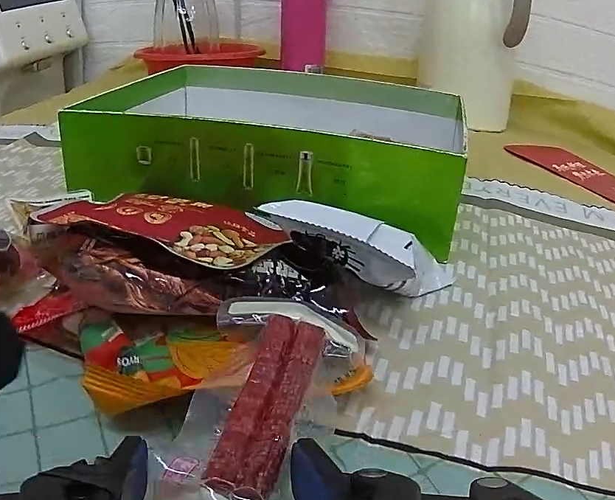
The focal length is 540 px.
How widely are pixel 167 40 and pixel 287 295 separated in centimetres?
60.5

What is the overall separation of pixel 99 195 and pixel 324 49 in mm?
482

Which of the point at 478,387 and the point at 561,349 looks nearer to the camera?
the point at 478,387

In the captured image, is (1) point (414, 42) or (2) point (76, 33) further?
(2) point (76, 33)

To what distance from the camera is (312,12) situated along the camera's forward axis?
719 millimetres

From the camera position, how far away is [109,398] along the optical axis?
186 mm

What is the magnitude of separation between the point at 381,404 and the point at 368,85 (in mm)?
360

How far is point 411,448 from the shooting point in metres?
0.201

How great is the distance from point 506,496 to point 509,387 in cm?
16.5

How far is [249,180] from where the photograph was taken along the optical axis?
348 mm

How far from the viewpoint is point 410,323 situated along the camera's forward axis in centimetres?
27.7

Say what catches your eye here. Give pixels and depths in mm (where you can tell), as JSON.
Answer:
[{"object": "red envelope", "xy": [595, 180], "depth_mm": 550}, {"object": "red nut packet", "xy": [167, 228], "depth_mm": 275}, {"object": "white packet", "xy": [359, 244], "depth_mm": 248}, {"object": "clear sausage pack", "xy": [270, 403]}, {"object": "green box", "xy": [262, 159], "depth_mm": 340}]

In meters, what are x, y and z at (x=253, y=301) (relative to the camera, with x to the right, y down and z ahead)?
(-0.021, 0.020, 0.216)

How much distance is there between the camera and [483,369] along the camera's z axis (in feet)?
0.821

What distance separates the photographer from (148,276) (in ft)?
0.769

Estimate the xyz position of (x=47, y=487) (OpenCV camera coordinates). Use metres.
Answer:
(-0.043, 0.040, 0.078)

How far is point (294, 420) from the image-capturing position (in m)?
0.156

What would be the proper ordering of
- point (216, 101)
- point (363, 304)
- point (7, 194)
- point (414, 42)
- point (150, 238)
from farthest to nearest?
point (414, 42)
point (216, 101)
point (7, 194)
point (363, 304)
point (150, 238)
